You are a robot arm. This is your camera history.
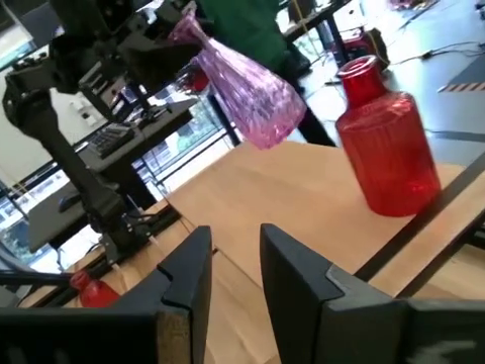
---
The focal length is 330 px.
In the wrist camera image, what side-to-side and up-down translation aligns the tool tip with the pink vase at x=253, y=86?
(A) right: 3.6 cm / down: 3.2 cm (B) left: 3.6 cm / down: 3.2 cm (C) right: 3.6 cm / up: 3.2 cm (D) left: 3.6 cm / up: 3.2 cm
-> C
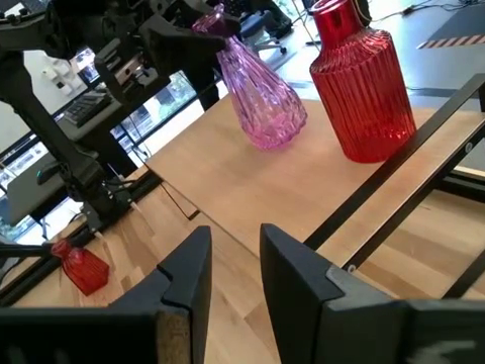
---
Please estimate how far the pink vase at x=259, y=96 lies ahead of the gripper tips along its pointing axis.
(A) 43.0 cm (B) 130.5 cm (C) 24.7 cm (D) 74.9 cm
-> C
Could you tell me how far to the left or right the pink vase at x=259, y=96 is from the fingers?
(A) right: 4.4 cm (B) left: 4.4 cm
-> A
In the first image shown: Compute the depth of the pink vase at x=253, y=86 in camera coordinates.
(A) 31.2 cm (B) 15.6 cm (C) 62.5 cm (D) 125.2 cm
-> A
